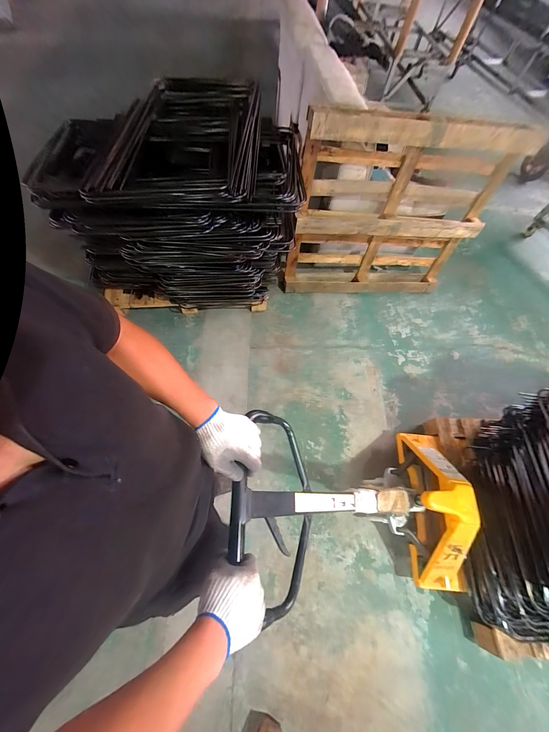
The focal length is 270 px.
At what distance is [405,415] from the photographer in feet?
5.364

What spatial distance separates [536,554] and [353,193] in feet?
5.971

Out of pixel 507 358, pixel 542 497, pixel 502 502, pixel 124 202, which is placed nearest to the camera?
pixel 124 202

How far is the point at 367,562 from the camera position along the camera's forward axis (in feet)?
4.259

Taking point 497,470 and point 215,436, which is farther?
point 497,470

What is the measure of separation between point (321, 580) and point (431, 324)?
5.620ft

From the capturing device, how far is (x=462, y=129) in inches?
47.60

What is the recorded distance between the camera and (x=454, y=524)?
97.6cm

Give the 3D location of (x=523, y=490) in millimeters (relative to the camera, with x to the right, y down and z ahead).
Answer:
(1051, 527, 1119)

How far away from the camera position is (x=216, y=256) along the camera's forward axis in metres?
1.247

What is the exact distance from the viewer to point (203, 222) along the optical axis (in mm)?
1015

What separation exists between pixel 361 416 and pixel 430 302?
1.076 meters

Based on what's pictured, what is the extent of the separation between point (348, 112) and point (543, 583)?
200.5 cm

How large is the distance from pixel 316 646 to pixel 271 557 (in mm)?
409

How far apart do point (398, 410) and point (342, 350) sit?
507mm

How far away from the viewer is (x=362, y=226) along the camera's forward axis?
1519 millimetres

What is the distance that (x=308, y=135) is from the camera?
1.204 m

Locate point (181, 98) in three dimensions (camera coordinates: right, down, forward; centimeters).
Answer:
(-45.0, -129.0, 127.9)

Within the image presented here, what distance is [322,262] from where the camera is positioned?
72.05 inches

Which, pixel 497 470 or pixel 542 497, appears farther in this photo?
pixel 497 470

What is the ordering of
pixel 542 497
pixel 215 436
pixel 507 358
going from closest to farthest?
pixel 215 436
pixel 542 497
pixel 507 358

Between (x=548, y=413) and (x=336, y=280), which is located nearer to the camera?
(x=548, y=413)

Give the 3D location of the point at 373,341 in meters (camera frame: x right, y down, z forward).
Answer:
(0.665, -0.164, 1.791)
